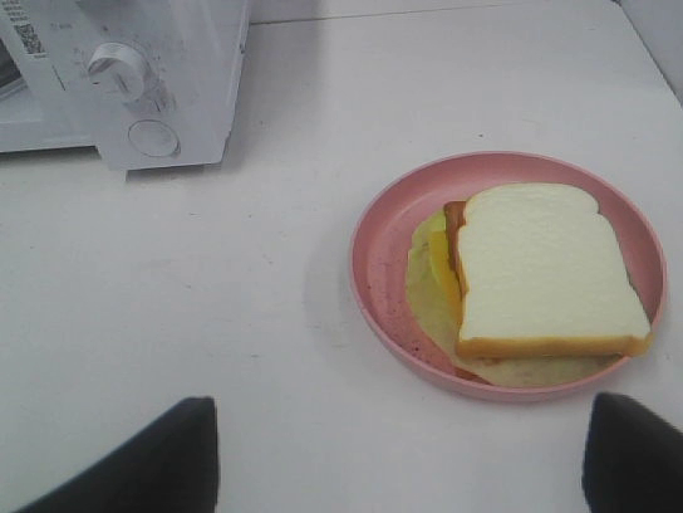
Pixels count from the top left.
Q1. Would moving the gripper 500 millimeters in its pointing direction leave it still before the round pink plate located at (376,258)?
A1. No

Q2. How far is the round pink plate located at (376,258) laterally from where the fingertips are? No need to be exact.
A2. 12 millimeters to the left

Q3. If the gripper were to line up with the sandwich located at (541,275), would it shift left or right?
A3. Right

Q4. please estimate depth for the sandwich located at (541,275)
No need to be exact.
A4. About 384 millimeters

